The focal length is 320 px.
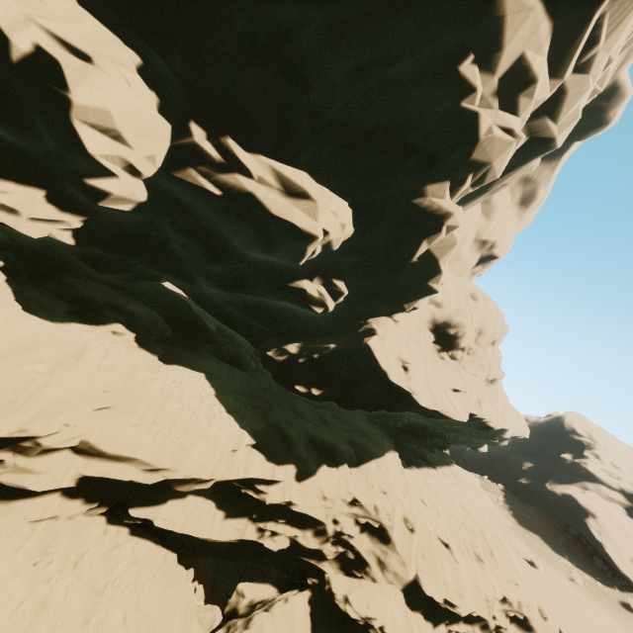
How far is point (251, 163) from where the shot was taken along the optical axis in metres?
11.8

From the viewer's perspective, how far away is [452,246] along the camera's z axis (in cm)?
1705

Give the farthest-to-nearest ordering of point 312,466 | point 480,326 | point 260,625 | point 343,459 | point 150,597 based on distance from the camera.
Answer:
point 480,326 > point 343,459 > point 312,466 > point 260,625 > point 150,597

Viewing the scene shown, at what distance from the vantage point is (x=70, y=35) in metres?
7.79

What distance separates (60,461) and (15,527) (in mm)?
1939

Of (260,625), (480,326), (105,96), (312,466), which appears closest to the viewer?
(105,96)

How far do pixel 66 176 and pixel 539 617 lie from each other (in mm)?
28975

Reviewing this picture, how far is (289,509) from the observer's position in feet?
47.8

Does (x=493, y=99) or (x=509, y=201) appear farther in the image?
(x=509, y=201)

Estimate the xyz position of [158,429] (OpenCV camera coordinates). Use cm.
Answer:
(-585, 420, 1173)

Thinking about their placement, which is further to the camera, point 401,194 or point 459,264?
point 459,264

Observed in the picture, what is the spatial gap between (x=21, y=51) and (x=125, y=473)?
458 inches

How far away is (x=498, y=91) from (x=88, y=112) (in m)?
15.3

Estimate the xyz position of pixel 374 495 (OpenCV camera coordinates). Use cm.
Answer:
(304, 940, 1666)

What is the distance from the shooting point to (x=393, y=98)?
13.4m

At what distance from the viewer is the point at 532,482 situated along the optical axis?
5681 cm

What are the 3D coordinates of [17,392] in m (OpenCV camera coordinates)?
(-8.09, 2.05, 8.56)

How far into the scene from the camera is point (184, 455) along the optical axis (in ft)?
37.6

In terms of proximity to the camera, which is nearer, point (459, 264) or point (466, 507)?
point (466, 507)

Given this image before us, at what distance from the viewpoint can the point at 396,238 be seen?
52.6 feet

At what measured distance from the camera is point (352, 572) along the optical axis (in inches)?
591

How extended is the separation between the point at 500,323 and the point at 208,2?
24146 mm

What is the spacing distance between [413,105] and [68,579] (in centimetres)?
2014
